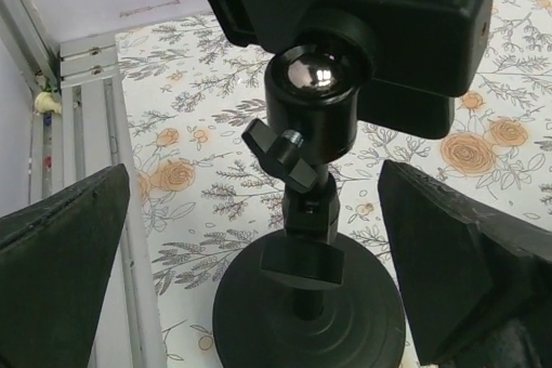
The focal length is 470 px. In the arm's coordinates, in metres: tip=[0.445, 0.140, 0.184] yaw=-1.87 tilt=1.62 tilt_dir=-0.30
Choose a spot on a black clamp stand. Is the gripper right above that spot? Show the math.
Black clamp stand: pixel (309, 305)
Going straight down, the gripper lands at: (276, 332)
Error right in the picture ≈ 0.018 m
Error up in the picture ≈ 0.009 m
Picture right, in the arm's axes = (cos(yaw), sin(yaw)) = (cos(-1.87), sin(-1.87)) = (-0.295, -0.956)
Picture up, in the arm's axes = (-sin(yaw), cos(yaw)) = (0.956, -0.295)
Move = error right · picture right + error up · picture up = 0.018 · (-0.295, -0.956) + 0.009 · (0.956, -0.295) = (0.003, -0.020) m
Target = tip + move = (0.445, 0.140) + (0.003, -0.020) = (0.448, 0.120) m
Length of the move = √(0.003² + (-0.020)²) = 0.02022 m
Lined up (within 0.02 m)? 0.02022 ≥ 0.02, so no
